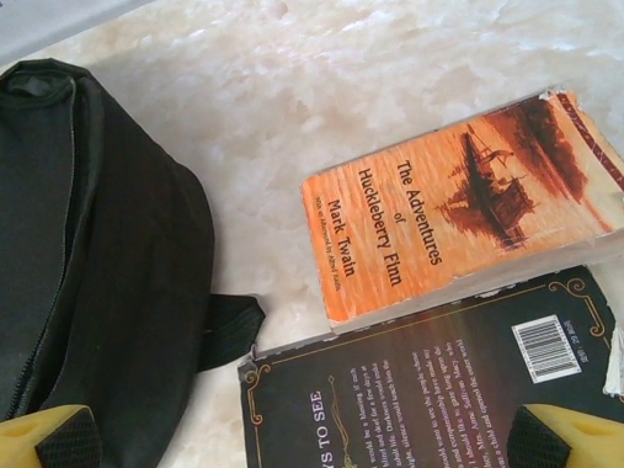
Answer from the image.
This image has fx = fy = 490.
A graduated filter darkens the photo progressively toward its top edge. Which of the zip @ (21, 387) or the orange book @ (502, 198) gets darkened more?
The orange book.

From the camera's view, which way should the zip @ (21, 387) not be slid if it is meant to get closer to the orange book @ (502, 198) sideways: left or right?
Left.

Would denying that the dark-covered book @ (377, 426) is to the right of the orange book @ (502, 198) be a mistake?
No.

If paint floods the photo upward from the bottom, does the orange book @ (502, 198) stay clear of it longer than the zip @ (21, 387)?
Yes.

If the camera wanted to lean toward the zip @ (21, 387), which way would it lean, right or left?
Left.

